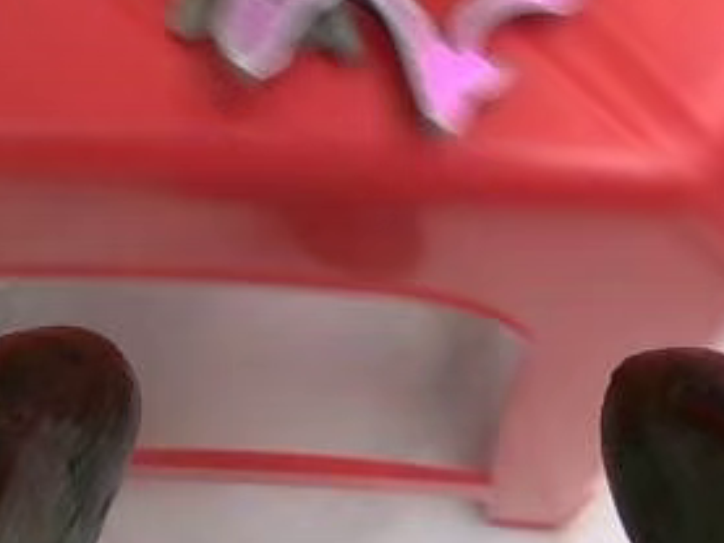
Taking depth into account, the surface at (x=568, y=150) and the surface at (x=16, y=429) are 107 mm apart.
The range from the camera to the surface at (x=568, y=150) is 161 mm.
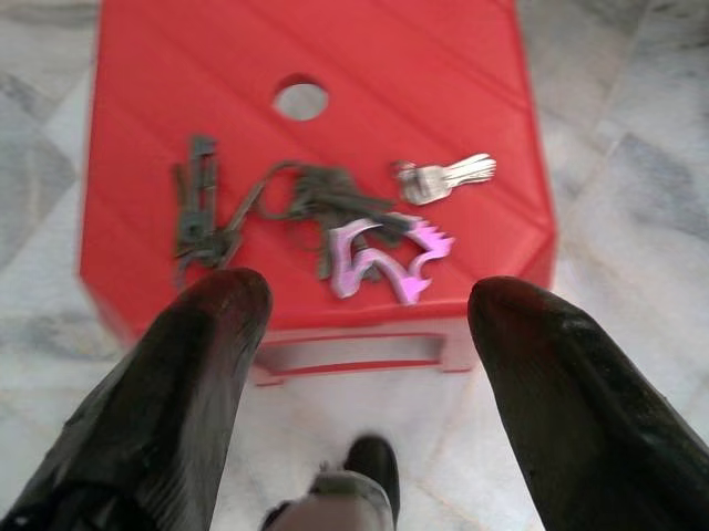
Taking depth into account, the keys seen at (x=334, y=215) and the red stool seen at (x=321, y=133) are 56 mm apart.
The range from the camera to the red stool seen at (x=321, y=133) is 249 mm.
